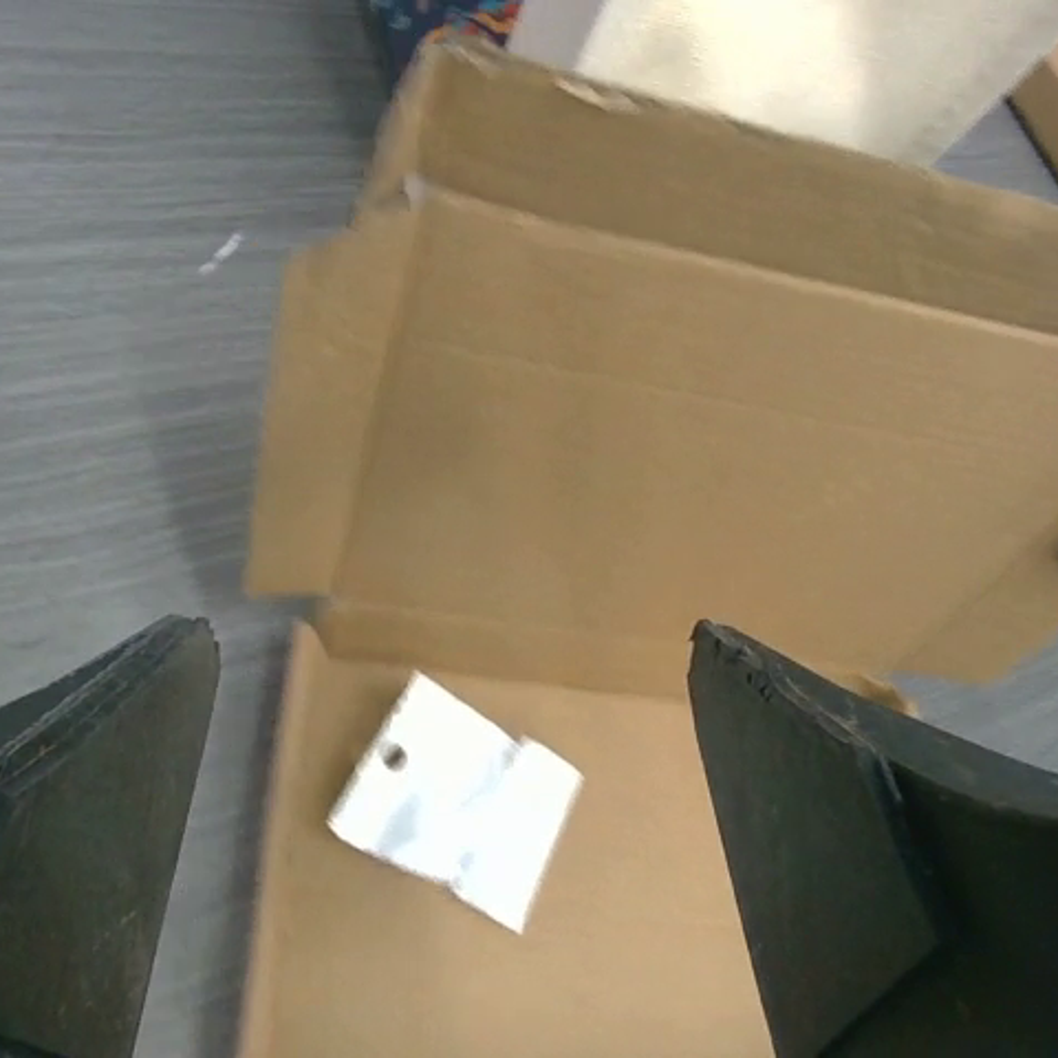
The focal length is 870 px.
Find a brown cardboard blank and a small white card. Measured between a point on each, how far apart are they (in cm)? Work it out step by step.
Brown cardboard blank: at (629, 959), depth ≈ 27.9 cm
Small white card: at (457, 803), depth ≈ 26.1 cm
Difference across the image ≈ 8.0 cm
Depth difference = 27.9 - 26.1 = 1.8 cm
Straight-line distance = √(difference across the image² + depth difference²) = √(8.0² + 1.8²) = 8.2 cm
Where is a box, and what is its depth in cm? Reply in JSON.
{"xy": [633, 364], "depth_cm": 18.3}
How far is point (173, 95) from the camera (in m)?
0.323
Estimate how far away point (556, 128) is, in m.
0.141
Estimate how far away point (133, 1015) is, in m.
0.112
